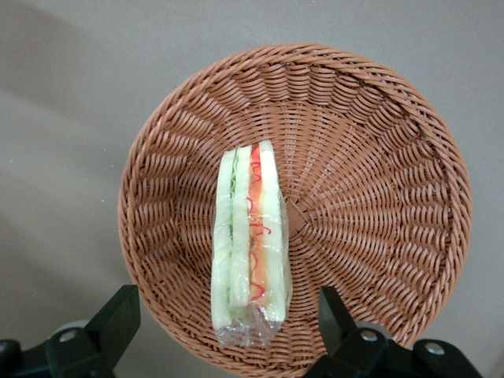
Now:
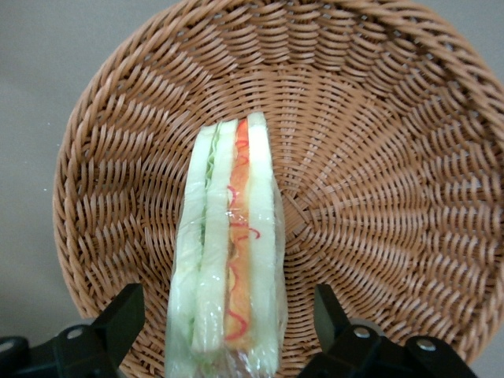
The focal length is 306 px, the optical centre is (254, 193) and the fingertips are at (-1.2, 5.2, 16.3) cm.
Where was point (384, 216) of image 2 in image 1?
[365, 214]
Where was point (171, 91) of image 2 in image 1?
[200, 125]
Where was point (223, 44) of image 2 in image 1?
[239, 91]
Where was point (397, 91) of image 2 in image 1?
[371, 120]
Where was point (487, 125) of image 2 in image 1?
[433, 148]
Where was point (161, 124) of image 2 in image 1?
[192, 149]
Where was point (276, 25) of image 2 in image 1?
[278, 77]
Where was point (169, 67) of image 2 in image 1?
[200, 109]
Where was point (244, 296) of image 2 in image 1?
[262, 272]
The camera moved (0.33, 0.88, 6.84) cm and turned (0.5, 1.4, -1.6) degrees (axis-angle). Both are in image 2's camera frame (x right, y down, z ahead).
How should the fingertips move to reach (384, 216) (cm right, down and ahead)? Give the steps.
Same point in image 1: (365, 214)
Lens distortion: small
Without the rotation = (365, 214) rotated by (-0.5, -1.4, 1.6) degrees = (356, 219)
Parallax in x = 356 - 384 = -28 px
Pixels from centre = 356 - 254 = 102 px
Depth = (focal length · move right - pixels from centre · move ahead) / parallax = (306 · 0.33 - 102 · 6.84) / (-28) = (100.98 - 697.68) / (-28) = -596.7 / (-28) = 21.3 cm
Right of the camera = (x - centre x) · depth / focal length = (384 - 254) · 21.3 / 306 = 9.0 cm
Down from the camera = (y - centre y) · depth / focal length = (216 - 193) · 21.3 / 306 = 1.6 cm
From the fingertips = (right, down, depth) - fingertips = (9.0, 1.6, 21.3) - (-1.2, 5.2, 16.3) = (10.2, -3.6, 5.0) cm
Would the fingertips close on that exact spot? no
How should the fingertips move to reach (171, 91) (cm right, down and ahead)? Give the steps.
Same point in image 1: (200, 125)
Lens distortion: small
Without the rotation = (200, 125) rotated by (-0.5, -1.4, 1.6) degrees = (194, 126)
Parallax in y = 126 - 91 = 35 px
Pixels from centre = 126 - 193 = -67 px
Depth = (focal length · move down - pixels from centre · move ahead) / parallax = (306 · 0.88 - (-67) · 6.84) / 35 = (269.28 - (-458.28)) / 35 = 727.56 / 35 = 20.8 cm
Right of the camera = (x - centre x) · depth / focal length = (171 - 254) · 20.8 / 306 = -5.6 cm
Down from the camera = (y - centre y) · depth / focal length = (91 - 193) · 20.8 / 306 = -6.9 cm
From the fingertips = (right, down, depth) - fingertips = (-5.6, -6.9, 20.8) - (-1.2, 5.2, 16.3) = (-4.4, -12.1, 4.5) cm
Would the fingertips close on that exact spot? no
